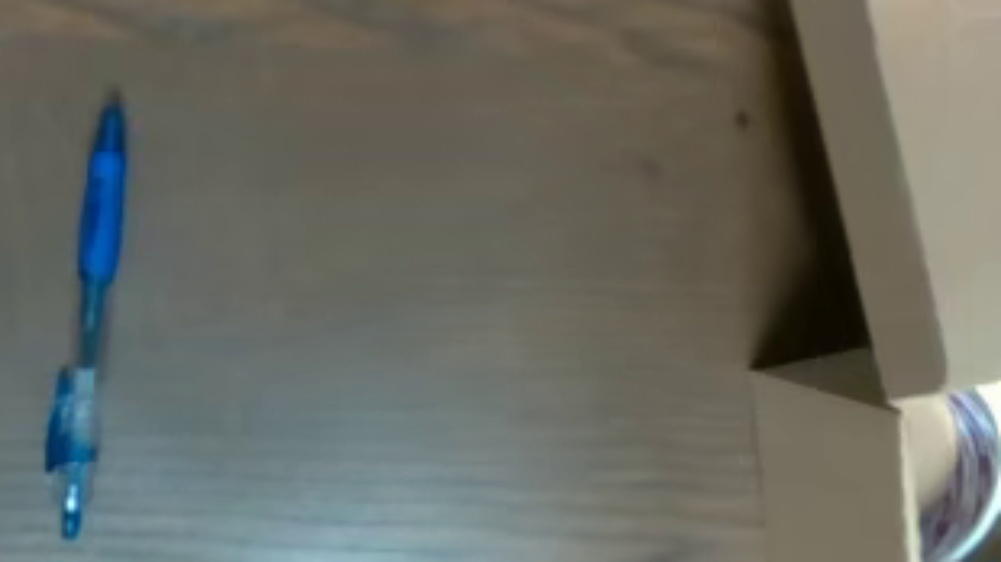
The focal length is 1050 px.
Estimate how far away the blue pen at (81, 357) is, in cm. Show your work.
Physical size ≈ 14.5 cm
Edge pixels: (63, 534), (110, 97)
Size in pixels = √((110 − 63)² + (534 − 97)²) = 440 px
Depth = focal length × physical size / size in pixels = 1050 × 14.5 / 440 = 34.6 cm
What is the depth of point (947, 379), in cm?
28.7
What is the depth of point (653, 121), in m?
0.382
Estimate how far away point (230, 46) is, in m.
0.343
